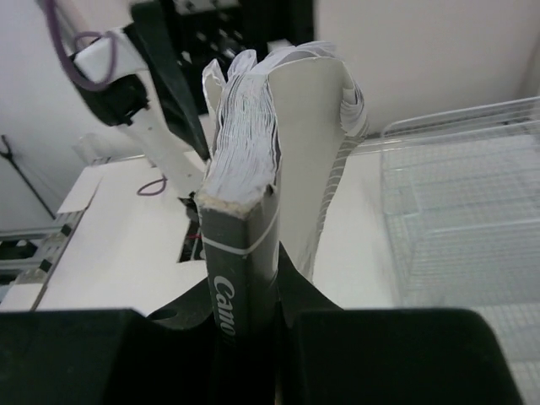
What's the range from the camera to the spot at <182, 309>?
0.08 m.
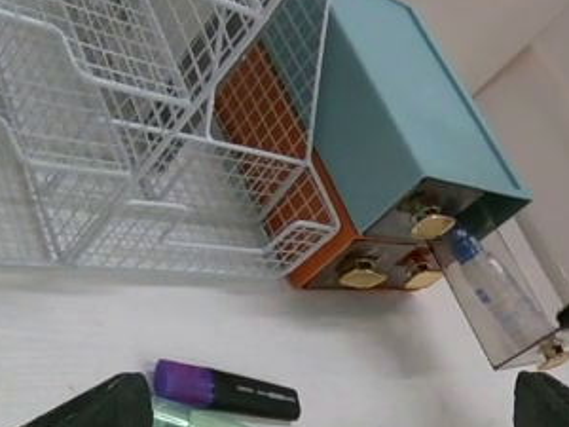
What's the range from the camera to the spot at <103, 156>?
0.55 m.
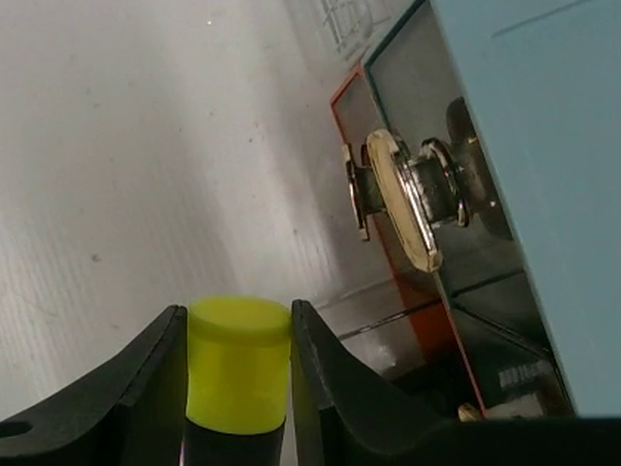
What's the range from the camera to the spot at <93, 266>?
0.26 m.
